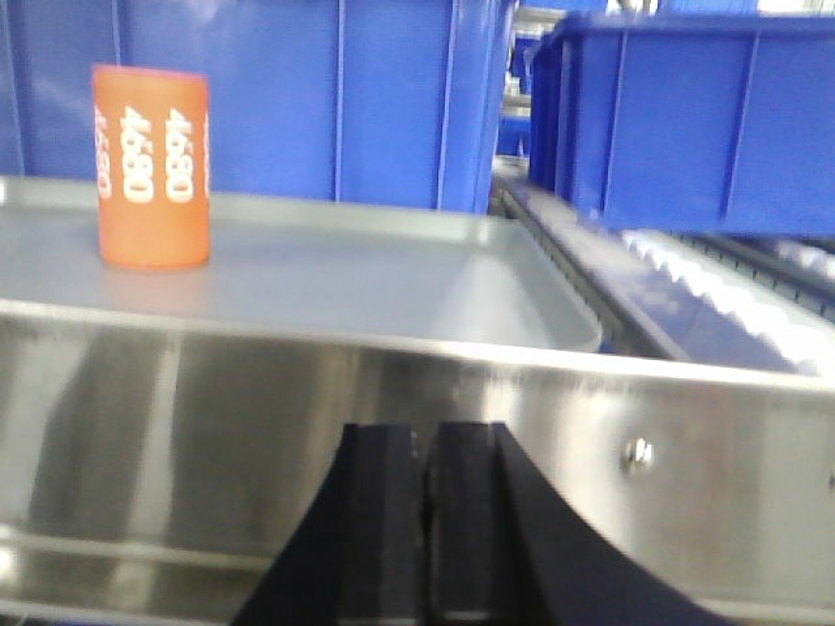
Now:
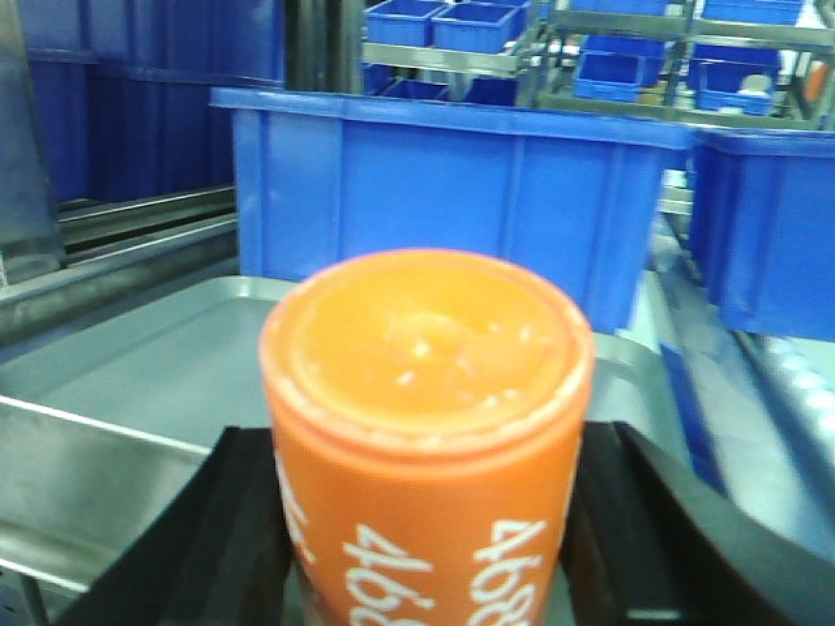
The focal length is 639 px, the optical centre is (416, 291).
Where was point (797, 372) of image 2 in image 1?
[654, 250]
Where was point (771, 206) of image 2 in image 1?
[614, 87]
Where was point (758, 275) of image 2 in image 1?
[606, 164]
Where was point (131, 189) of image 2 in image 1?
out of view
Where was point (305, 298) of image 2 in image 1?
moved
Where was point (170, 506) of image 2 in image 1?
on the gripper
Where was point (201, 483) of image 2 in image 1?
on the gripper
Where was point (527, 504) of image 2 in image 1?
moved
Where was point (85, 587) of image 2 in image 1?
out of view
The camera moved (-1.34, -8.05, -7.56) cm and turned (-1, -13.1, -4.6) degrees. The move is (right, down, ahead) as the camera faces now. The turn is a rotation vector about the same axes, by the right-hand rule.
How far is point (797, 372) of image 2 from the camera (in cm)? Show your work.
In image 1: (654, 250)
Lens distortion: small
Corrected for the turn = (654, 250) rotated by (1, 13.1, 4.6) degrees = (843, 261)
Shift in y = 261 - 372 = -111 px
Pixels from centre = 261 - 291 = -30 px
Depth = (focal length * move down - pixels from centre * move ahead) / shift = (639 * (-8.05) - (-30) * (-7.56)) / (-111) = (-5143.95 - 226.8) / (-111) = -5370.75 / (-111) = 48.4 cm
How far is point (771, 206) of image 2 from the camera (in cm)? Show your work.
In image 1: (614, 87)
Lens distortion: small
Corrected for the turn = (614, 87) rotated by (1, 13.1, 4.6) degrees = (810, 76)
Shift in y = 76 - 206 = -130 px
Pixels from centre = 76 - 291 = -215 px
Depth = (focal length * move down - pixels from centre * move ahead) / shift = (639 * (-8.05) - (-215) * (-7.56)) / (-130) = (-5143.95 - 1625.4) / (-130) = -6769.35 / (-130) = 52.1 cm
